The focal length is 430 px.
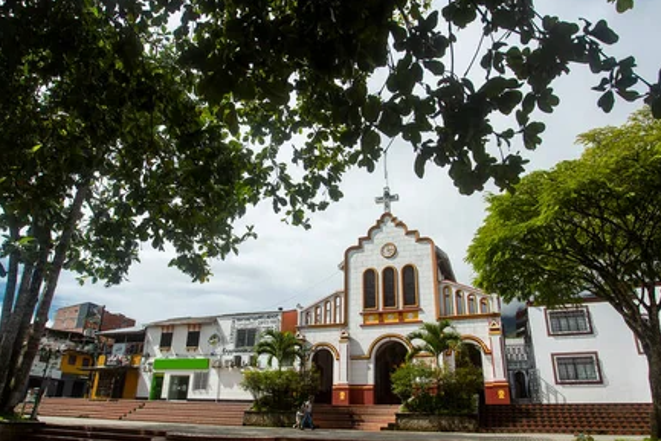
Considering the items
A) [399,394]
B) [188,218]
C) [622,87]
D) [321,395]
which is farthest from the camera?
[321,395]

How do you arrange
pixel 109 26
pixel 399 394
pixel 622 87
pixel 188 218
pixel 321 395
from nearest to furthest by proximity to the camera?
pixel 622 87, pixel 109 26, pixel 188 218, pixel 399 394, pixel 321 395

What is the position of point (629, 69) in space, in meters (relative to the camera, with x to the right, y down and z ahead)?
(2.07, -1.04, 3.09)

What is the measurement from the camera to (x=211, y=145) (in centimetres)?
584

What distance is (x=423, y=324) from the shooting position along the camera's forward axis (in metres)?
21.6

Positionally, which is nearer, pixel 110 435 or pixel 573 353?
pixel 110 435

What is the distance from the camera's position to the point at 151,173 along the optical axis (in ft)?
22.7

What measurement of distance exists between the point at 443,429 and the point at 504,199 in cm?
1117

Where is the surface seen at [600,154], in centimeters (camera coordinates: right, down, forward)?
(518, -124, 846)

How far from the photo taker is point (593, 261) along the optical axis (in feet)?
30.1

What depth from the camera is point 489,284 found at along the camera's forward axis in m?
10.1

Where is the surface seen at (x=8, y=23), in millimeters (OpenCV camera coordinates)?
(-3454, -2097, 4644)

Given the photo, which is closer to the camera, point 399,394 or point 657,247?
point 657,247

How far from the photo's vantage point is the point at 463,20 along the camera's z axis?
346 cm

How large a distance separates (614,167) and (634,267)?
2329mm

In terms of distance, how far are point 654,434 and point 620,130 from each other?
5.55 metres

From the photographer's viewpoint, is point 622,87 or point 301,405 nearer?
point 622,87

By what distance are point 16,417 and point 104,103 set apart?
11.6m

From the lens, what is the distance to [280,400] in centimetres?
1882

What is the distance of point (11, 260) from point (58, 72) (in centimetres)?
1102

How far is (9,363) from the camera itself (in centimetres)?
1237

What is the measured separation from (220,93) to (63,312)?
52.6 metres

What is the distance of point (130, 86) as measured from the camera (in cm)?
531
